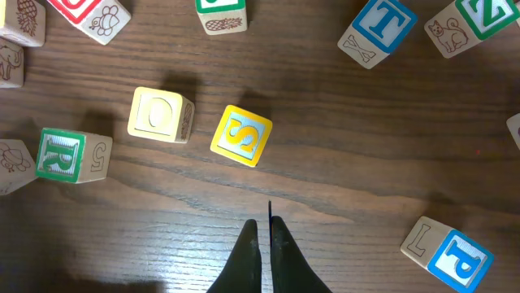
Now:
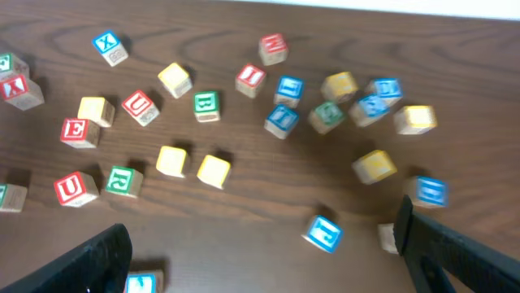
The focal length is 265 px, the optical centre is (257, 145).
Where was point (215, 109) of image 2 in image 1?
[239, 6]
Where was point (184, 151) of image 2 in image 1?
[179, 97]
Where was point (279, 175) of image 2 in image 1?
[362, 139]
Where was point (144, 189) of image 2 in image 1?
[116, 163]
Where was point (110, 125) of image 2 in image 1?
[40, 43]
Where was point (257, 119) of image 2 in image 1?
[323, 27]
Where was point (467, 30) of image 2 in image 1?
out of view
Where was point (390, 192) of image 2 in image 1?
out of view
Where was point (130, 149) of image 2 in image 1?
[84, 89]
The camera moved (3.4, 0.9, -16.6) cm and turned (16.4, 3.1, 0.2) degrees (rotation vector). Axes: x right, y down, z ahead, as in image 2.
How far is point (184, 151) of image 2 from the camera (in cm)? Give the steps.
In image 1: (179, 97)
Lens distortion: small
With the camera's turn undone = (179, 97) rotated by (-16.4, -3.1, -0.2) degrees = (164, 174)
Shift in y = 174 − 151 = 23 px
Pixels from centre = 174 − 145 = 29 px
Depth = (focal length × move down − pixels from centre × move ahead) ÷ shift = (265 × 0.9 − 29 × (-16.6)) ÷ 23 = (238.5 − (-481.4)) ÷ 23 = 719.9 ÷ 23 = 31.3 cm
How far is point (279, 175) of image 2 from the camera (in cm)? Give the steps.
In image 1: (362, 139)
Lens distortion: small
With the camera's turn undone = (362, 139) rotated by (-16.4, -3.1, -0.2) degrees = (349, 216)
Shift in x = 349 − 279 = 70 px
Pixels from centre = 349 − 257 = 92 px
Depth = (focal length × move right − pixels from centre × move ahead) ÷ shift = (265 × 3.4 − 92 × (-16.6)) ÷ 70 = (901 − (-1527.2)) ÷ 70 = 2428.2 ÷ 70 = 34.7 cm
